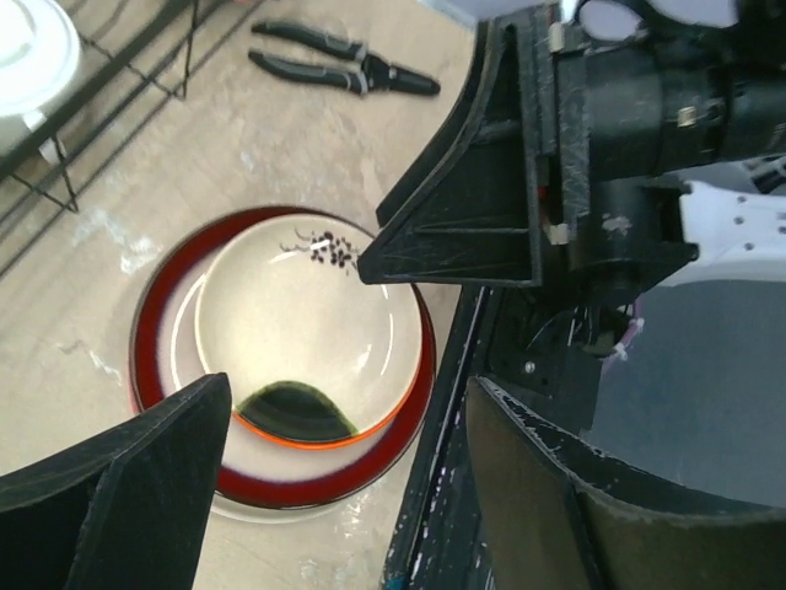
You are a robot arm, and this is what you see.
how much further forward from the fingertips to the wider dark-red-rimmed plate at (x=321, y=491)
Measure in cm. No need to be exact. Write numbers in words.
five centimetres

